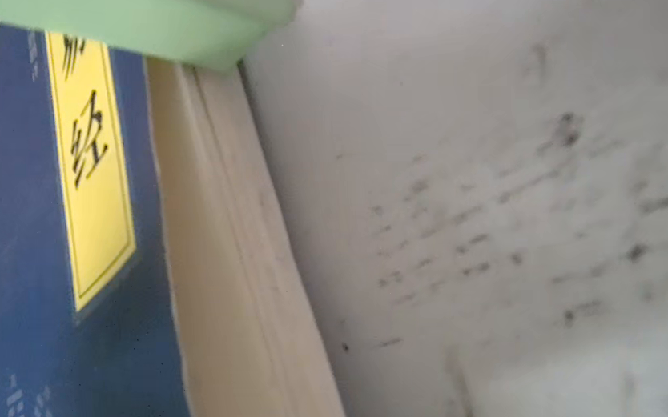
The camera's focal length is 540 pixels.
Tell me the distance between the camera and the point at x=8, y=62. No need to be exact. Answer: about 0.14 metres
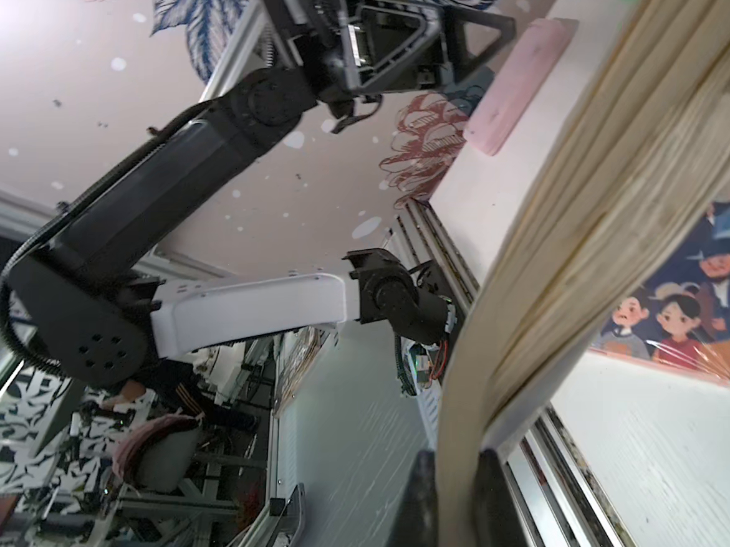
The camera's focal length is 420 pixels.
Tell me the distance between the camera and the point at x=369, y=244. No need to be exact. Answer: about 0.86 metres
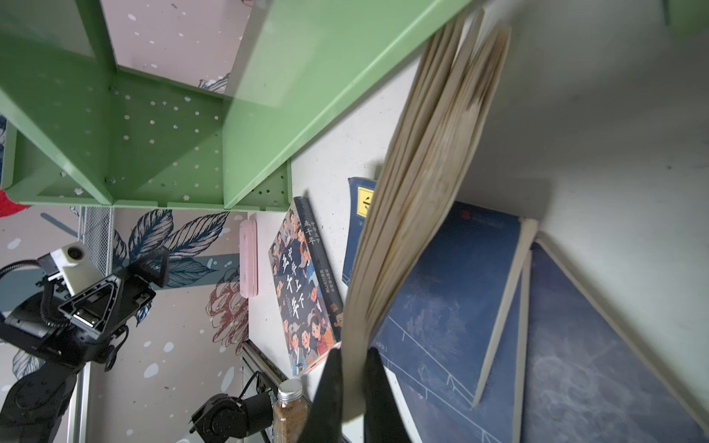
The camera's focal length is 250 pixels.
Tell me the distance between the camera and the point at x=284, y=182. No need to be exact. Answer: about 0.51 metres
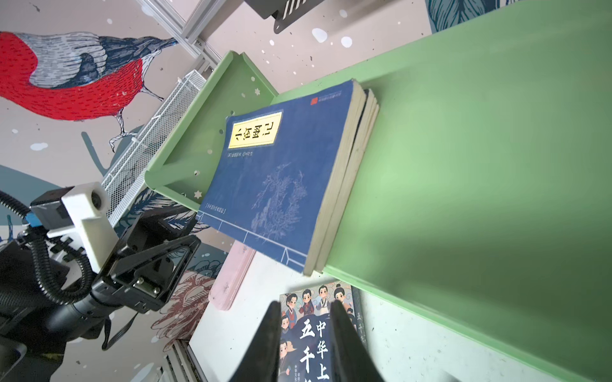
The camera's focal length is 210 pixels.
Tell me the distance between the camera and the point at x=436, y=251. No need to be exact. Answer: about 0.11 metres
